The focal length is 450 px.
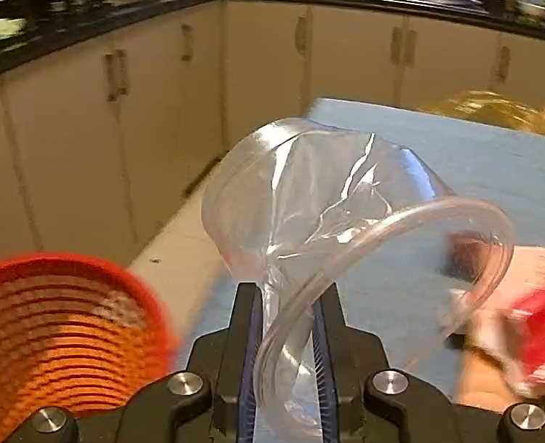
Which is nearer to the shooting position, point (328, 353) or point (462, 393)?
point (328, 353)

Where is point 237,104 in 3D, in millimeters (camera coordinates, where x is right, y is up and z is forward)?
(-149, 492, 1842)

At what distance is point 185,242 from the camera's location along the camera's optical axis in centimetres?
153.4

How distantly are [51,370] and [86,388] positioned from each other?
3.6 cm

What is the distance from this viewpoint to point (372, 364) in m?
0.086

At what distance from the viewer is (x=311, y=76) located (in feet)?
5.538

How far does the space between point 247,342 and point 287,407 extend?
0.152 feet

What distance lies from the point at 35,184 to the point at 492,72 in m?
1.544

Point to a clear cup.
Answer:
(350,220)

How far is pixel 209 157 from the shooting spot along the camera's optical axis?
1.846 metres

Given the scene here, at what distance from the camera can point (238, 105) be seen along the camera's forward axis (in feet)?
6.058

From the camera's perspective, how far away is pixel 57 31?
0.827 metres

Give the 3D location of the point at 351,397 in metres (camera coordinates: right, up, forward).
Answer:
(0.014, -0.033, 0.077)

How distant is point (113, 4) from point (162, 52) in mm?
229

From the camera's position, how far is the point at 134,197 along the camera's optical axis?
1.336m

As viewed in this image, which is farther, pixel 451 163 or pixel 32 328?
pixel 451 163

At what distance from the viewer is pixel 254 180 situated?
0.411 feet

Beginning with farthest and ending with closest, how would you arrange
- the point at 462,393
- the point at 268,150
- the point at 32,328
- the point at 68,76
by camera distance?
the point at 68,76 → the point at 32,328 → the point at 462,393 → the point at 268,150
